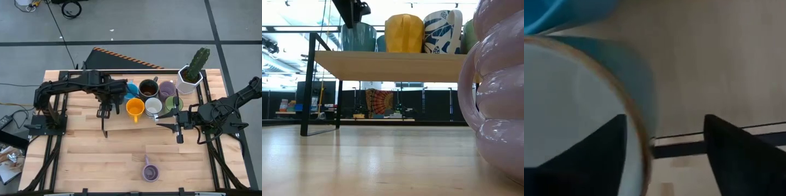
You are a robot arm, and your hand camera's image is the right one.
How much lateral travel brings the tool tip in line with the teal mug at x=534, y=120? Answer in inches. For the teal mug at x=534, y=120: 2.7 in to the left.
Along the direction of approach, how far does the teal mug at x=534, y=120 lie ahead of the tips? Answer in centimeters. 0.7 cm forward.
